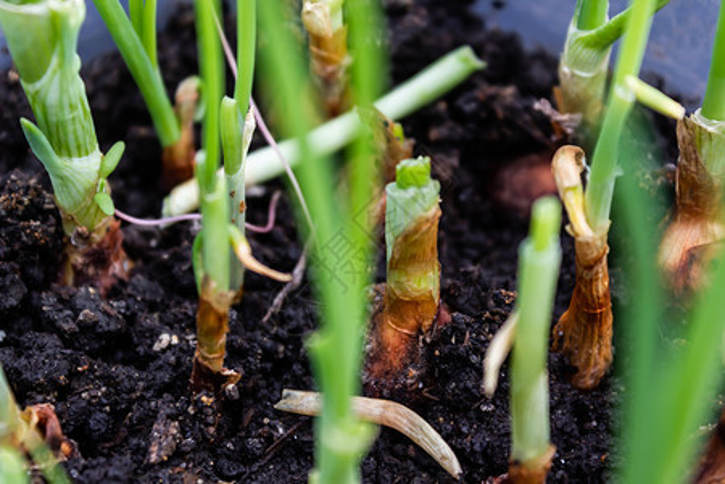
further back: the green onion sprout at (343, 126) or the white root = The green onion sprout.
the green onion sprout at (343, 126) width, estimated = 0.7 cm.
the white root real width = 0.6 cm.
